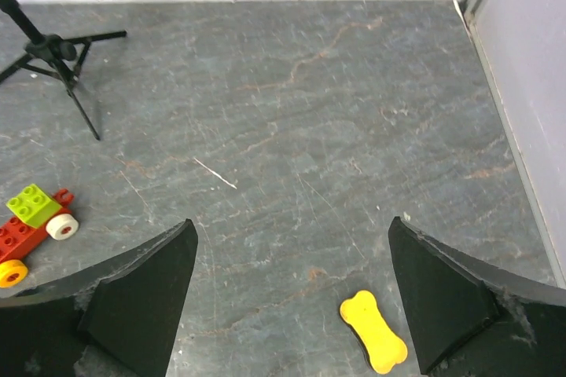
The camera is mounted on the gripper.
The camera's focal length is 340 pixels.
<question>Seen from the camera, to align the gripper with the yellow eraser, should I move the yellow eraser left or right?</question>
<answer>Left.</answer>
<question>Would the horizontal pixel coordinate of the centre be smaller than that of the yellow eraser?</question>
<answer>Yes.</answer>
